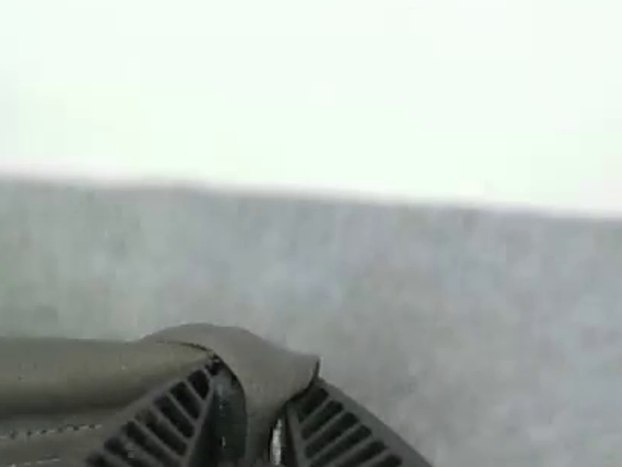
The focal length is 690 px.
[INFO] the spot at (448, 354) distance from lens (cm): 42.8
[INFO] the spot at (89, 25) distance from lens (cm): 35.6
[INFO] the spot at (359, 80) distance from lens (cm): 40.5
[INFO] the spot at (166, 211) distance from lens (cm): 44.2
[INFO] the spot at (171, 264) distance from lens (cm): 41.9
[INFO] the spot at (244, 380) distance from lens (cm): 12.0
